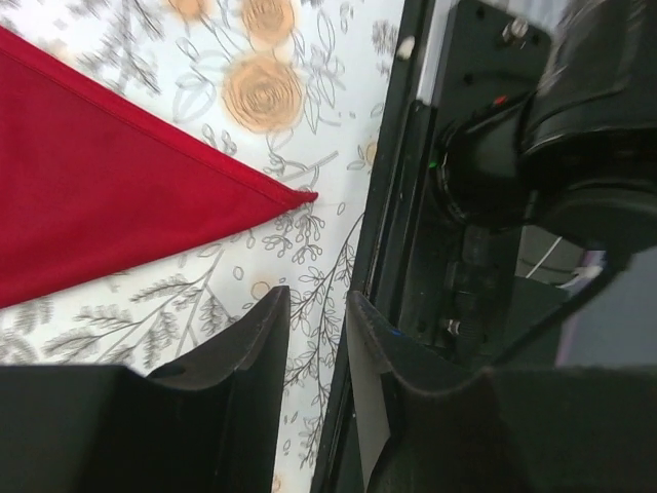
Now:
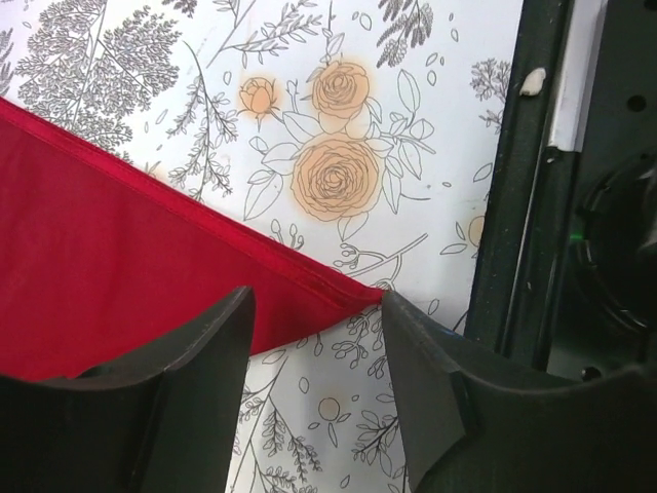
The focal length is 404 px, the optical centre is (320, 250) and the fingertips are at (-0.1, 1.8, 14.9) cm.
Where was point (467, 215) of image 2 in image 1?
[366, 140]
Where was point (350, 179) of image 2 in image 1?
[278, 98]
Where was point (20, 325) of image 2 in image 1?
out of view
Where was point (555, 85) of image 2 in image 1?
[421, 54]
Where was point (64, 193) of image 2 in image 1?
out of view
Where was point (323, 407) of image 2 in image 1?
[256, 289]
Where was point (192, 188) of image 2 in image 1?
[110, 80]
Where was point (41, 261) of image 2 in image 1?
out of view
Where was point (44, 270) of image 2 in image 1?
out of view
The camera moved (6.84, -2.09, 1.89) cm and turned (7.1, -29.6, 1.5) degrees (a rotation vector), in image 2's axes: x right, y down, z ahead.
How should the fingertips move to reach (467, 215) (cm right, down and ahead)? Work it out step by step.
In image 1: (366, 140)
Lens distortion: small
Without the rotation = (366, 140) rotated by (-7.1, 29.6, -1.5) degrees = (606, 171)
Disparity in x = 606 - 467 = 139 px
Pixels from centre = 606 - 320 = 286 px
Depth = (focal length * move right - pixels from centre * move ahead) / disparity = (404 * 6.84 - 286 * 1.89) / 139 = (2763.36 - 540.54) / 139 = 2222.82 / 139 = 16.0 cm
Right of the camera = (x - centre x) * depth / focal length = (467 - 320) * 16.0 / 404 = 5.8 cm
Down from the camera = (y - centre y) * depth / focal length = (215 - 250) * 16.0 / 404 = -1.4 cm
Offset = (right, down, depth) - fingertips = (5.8, -1.4, 16.0) - (-0.1, 1.8, 14.9) = (5.9, -3.2, 1.1) cm
Between the fingers? no
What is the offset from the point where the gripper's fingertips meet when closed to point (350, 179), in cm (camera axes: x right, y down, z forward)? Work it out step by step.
In image 1: (278, 98)
Lens distortion: small
Without the rotation = (278, 98) rotated by (-7.1, 29.6, -1.5) degrees = (491, 142)
Disparity in x = 491 - 350 = 141 px
Pixels from centre = 491 - 320 = 171 px
Depth = (focal length * move right - pixels from centre * move ahead) / disparity = (404 * 6.84 - 171 * 1.89) / 141 = (2763.36 - 323.19) / 141 = 2440.17 / 141 = 17.3 cm
Right of the camera = (x - centre x) * depth / focal length = (350 - 320) * 17.3 / 404 = 1.3 cm
Down from the camera = (y - centre y) * depth / focal length = (179 - 250) * 17.3 / 404 = -3.0 cm
Offset = (right, down, depth) - fingertips = (1.3, -3.0, 17.3) - (-0.1, 1.8, 14.9) = (1.4, -4.8, 2.4) cm
Between the fingers? no
